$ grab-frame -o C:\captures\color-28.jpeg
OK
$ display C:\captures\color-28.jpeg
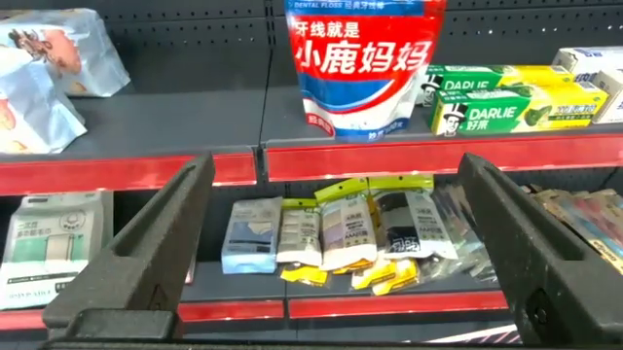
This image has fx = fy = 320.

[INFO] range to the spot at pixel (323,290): 0.688 meters
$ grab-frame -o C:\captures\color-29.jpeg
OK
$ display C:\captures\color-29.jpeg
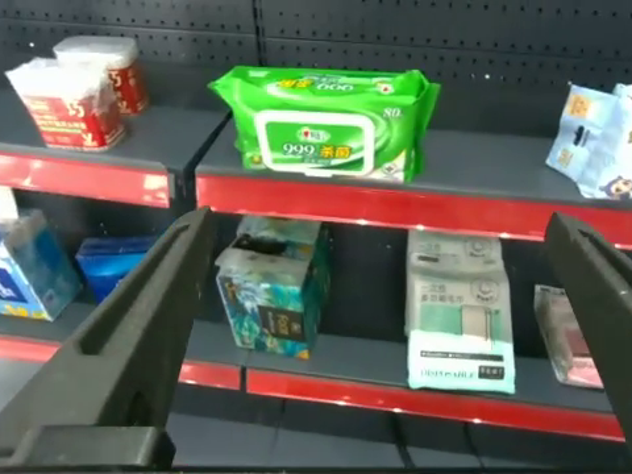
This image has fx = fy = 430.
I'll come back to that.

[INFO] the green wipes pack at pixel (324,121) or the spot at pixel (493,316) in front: the green wipes pack at pixel (324,121)
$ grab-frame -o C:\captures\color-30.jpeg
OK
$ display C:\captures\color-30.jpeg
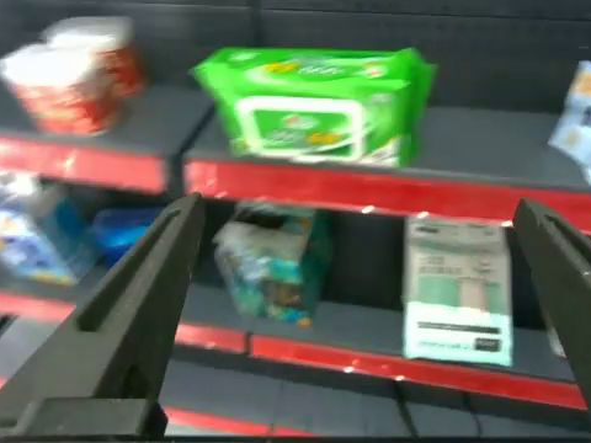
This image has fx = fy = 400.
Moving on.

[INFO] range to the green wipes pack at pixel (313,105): 0.360 meters
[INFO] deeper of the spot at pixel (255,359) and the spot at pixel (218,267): the spot at pixel (255,359)
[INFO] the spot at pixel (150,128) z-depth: 0.483 meters
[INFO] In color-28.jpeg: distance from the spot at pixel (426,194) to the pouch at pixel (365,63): 0.516 meters
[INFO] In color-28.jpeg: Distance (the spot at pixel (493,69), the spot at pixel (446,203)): 0.450 meters
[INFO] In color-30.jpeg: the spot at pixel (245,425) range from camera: 0.926 meters
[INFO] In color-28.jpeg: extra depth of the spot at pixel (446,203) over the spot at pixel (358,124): 0.435 meters
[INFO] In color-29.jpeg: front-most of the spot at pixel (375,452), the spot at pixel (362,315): the spot at pixel (362,315)
